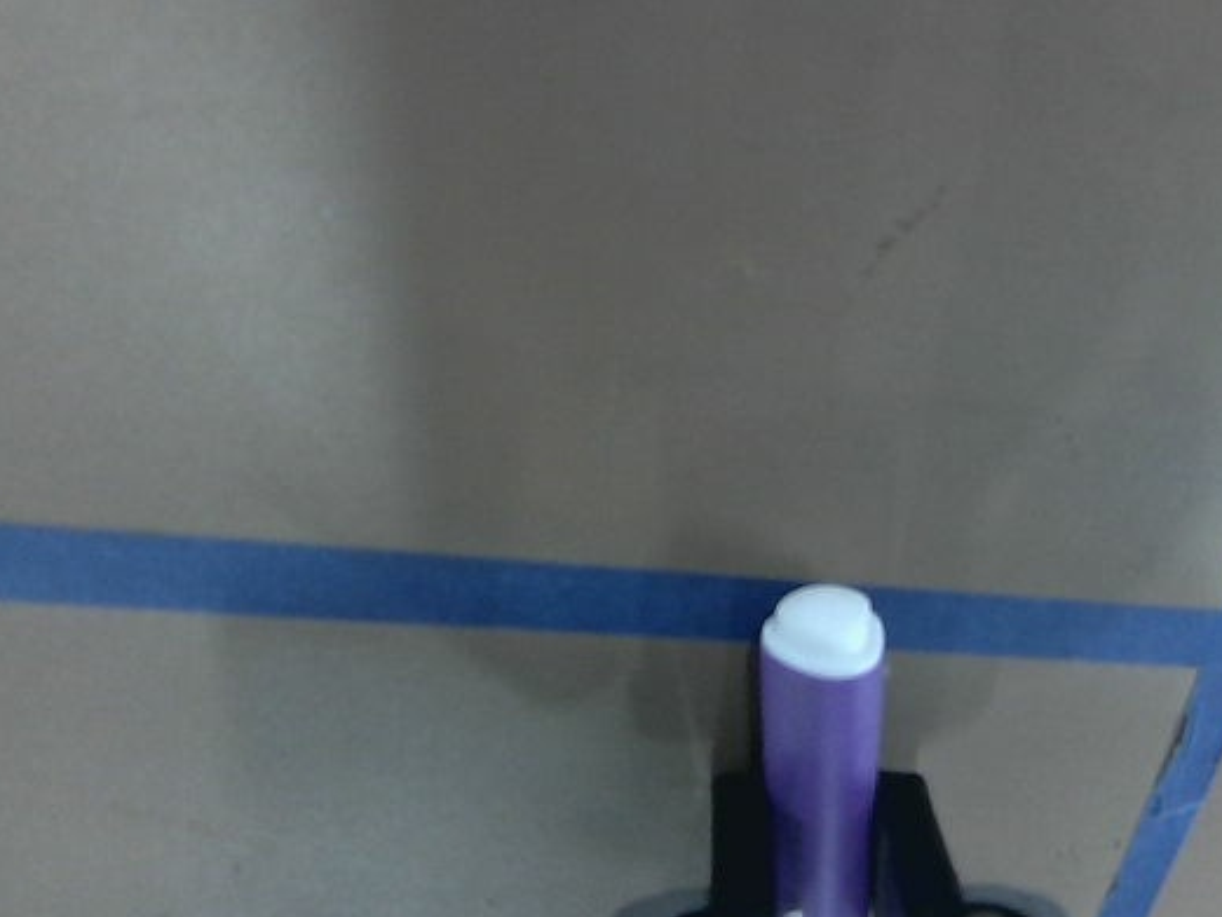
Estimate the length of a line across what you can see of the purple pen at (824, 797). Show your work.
Physical size: about 1.4 cm
Endpoints: (770, 797), (873, 797)
Apparent size = 873 - 770 = 103 px
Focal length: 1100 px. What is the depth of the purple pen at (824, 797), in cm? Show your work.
Distance from the camera = focal length * physical size / apparent size = 1100 * 1.4 / 103 = 15.0 cm
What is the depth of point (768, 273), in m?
0.152
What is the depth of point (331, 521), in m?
0.156
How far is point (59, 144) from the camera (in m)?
0.129
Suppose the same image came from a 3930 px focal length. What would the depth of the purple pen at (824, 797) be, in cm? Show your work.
Distance from the camera = focal length * physical size / apparent size = 3930 * 1.4 / 103 = 53.4 cm
